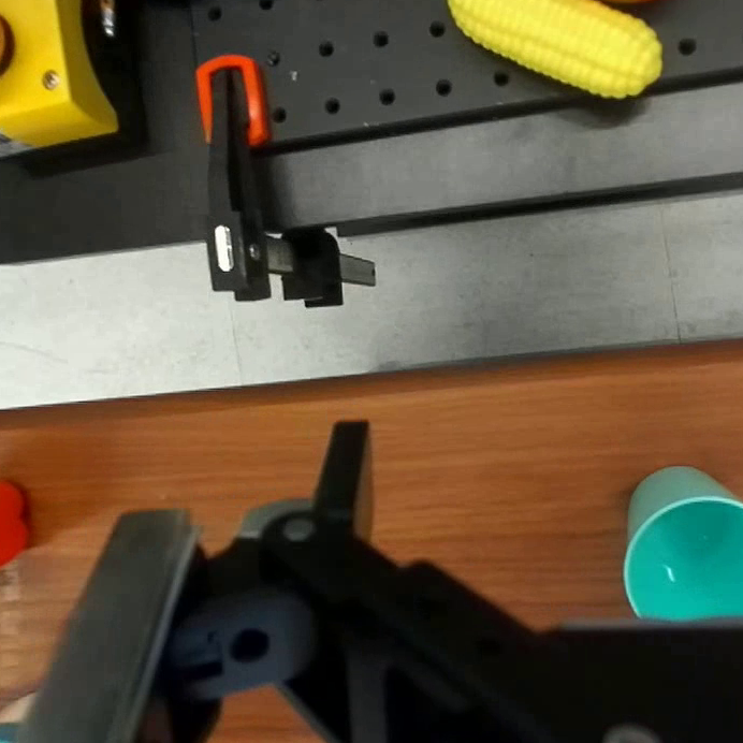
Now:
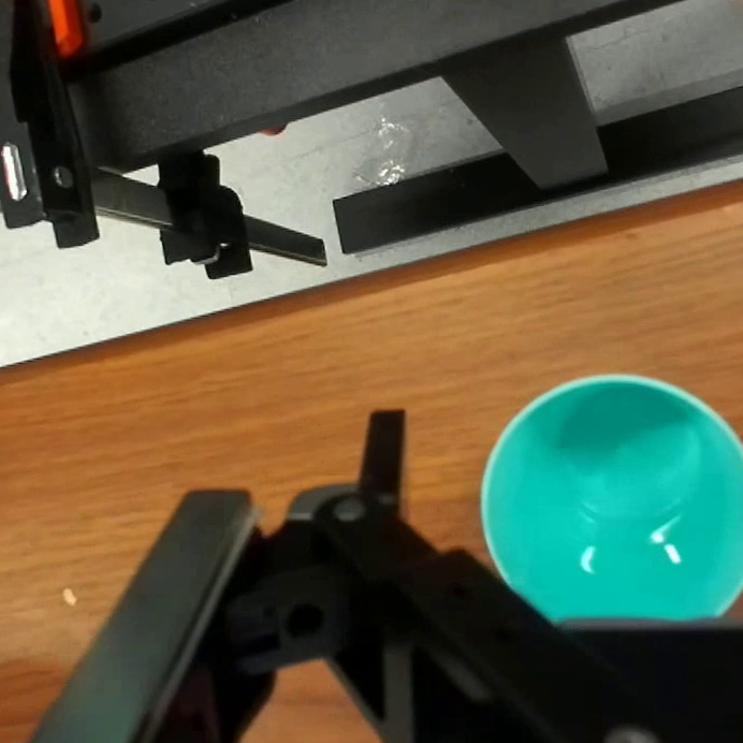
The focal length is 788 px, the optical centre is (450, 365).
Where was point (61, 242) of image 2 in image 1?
[240, 298]
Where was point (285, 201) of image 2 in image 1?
hidden
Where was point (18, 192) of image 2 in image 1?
[226, 265]
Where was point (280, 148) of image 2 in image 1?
hidden
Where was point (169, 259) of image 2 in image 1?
[286, 297]
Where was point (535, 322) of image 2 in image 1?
[620, 416]
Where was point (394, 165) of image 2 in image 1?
hidden
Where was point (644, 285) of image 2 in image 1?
[701, 401]
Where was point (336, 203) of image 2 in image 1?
hidden
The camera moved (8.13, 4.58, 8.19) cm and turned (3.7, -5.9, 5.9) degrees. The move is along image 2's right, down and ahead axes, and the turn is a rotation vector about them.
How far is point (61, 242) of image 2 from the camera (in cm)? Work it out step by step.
Match in image 1: (240, 298)
Lens distortion: small
Corrected for the turn = (240, 298) rotated by (-3.7, 5.9, -5.9) degrees = (322, 367)
Disparity in x = 322 − 61 = 261 px
Pixels from centre = 322 − 450 = -128 px
Depth = (focal length × move right − pixels from centre × move ahead) / disparity = (788 × 8.13 − (-128) × 8.19) / 261 = (6406.44 − (-1048.32)) / 261 = 7454.76 / 261 = 28.6 cm
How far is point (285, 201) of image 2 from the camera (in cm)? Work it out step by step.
Match in image 1: hidden, so can't triangulate
Estimated depth ≈ 104.1 cm
